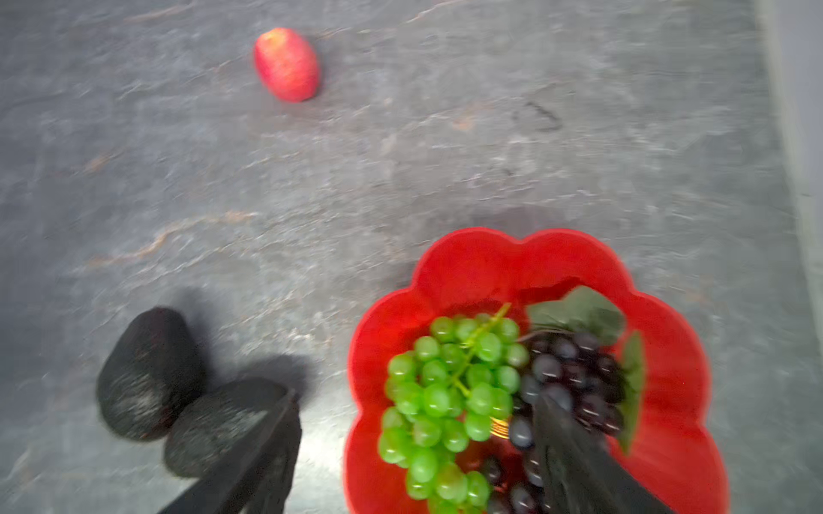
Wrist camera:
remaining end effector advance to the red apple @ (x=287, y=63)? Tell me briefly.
Around 242 millimetres to go.
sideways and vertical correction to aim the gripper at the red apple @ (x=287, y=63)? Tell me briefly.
The move is 110 millimetres left and 110 millimetres up.
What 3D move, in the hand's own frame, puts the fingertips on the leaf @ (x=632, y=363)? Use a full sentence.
The gripper should go 150 millimetres right, 66 millimetres down and 79 millimetres forward.
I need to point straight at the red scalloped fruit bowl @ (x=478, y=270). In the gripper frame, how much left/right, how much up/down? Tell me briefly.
You'd move 55 millimetres right and 33 millimetres down.
